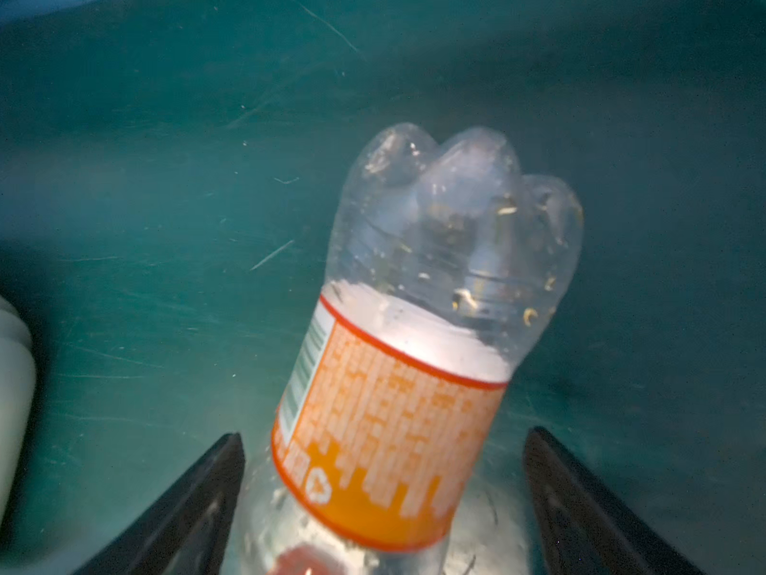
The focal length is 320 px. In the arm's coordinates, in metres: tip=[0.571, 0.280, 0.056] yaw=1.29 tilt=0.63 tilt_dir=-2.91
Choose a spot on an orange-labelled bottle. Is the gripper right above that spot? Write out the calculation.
Orange-labelled bottle: pixel (389, 422)
Going straight down, the gripper lands at: (370, 447)
Gap right in the picture ≈ 0.013 m
Gap up in the picture ≈ 0.017 m
Picture right, in the arm's axes = (cos(yaw), sin(yaw)) = (cos(1.29), sin(1.29)) = (0.277, 0.961)
Picture up, in the arm's axes = (-sin(yaw), cos(yaw)) = (-0.961, 0.277)
Move = gap right × picture right + gap up × picture up = 0.013 × (0.277, 0.961) + 0.017 × (-0.961, 0.277) = (-0.013, 0.017) m
Goal = tip + move = (0.571, 0.280) + (-0.013, 0.017) = (0.558, 0.297) m
Length of the move = √((-0.013)² + 0.017²) = 0.021 m
Lined up (within 0.02 m)? 0.021 ≥ 0.02, so no
